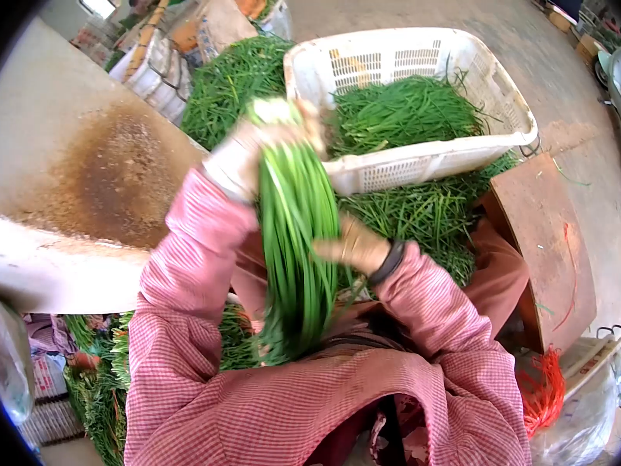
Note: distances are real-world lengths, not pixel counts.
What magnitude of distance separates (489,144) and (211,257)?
0.60m

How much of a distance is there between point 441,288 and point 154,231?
45.2cm

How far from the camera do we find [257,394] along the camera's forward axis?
6.93 inches

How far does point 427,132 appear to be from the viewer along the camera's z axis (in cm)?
68.6

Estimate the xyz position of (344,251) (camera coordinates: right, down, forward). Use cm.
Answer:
(3.7, 2.0, 25.8)

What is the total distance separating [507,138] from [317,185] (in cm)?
52.6

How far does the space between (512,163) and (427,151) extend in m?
0.66

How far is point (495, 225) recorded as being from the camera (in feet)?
1.79

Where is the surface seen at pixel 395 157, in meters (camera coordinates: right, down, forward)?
(0.179, -0.163, 0.467)

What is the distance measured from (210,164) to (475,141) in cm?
53.5

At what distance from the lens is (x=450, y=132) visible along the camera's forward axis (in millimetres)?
678

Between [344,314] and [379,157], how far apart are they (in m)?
0.33

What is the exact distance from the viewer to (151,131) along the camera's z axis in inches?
16.35

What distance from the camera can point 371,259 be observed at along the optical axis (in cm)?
26.4

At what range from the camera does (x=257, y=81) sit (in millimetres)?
633

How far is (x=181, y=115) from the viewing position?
0.68 meters

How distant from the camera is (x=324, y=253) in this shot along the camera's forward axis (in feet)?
0.82

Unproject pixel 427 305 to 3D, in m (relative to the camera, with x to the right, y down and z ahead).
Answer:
(0.142, 0.090, 0.257)
